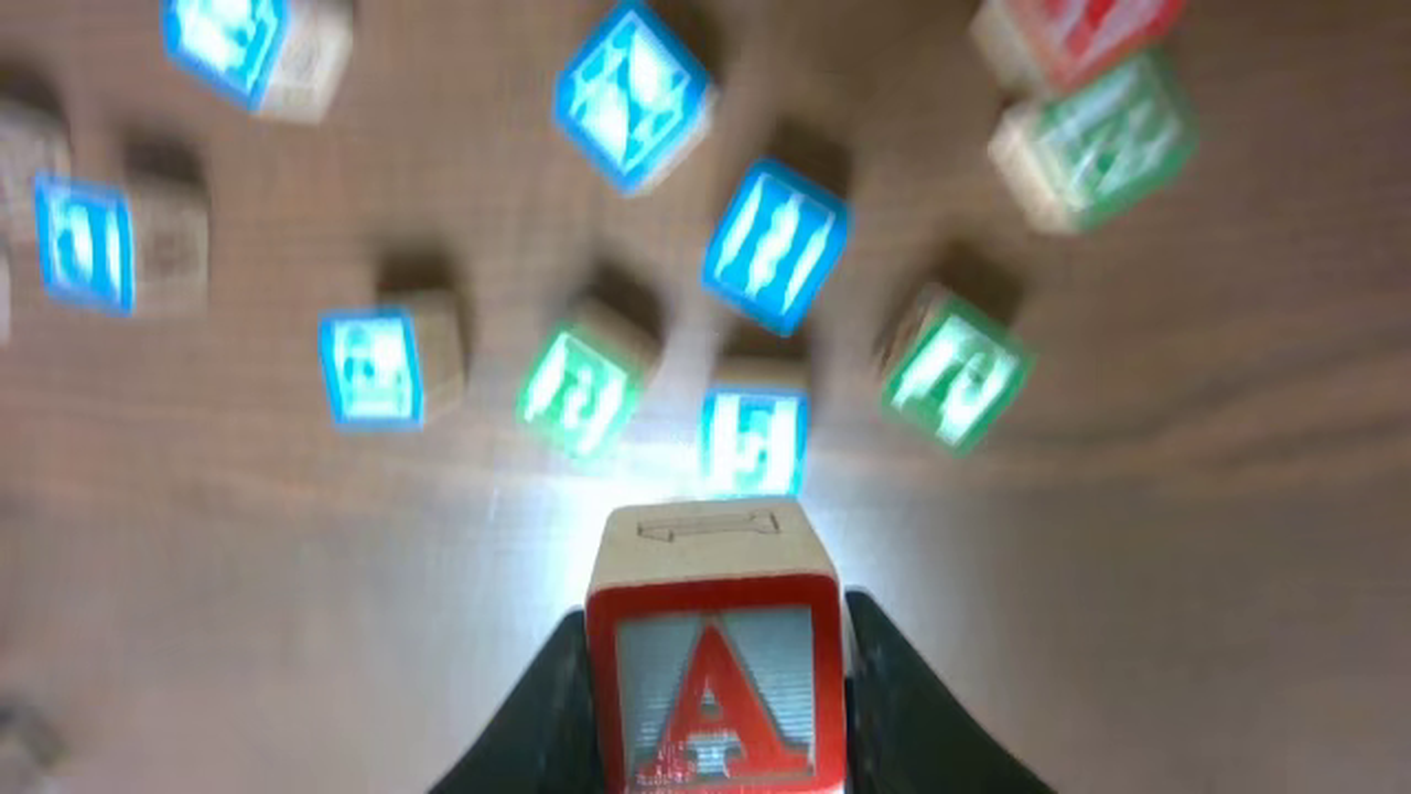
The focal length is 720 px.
Teleop here, how wide is the blue-topped block near (781, 234) so I can set the jaws?
Options: 5.6 centimetres | 3.1 centimetres
3.1 centimetres
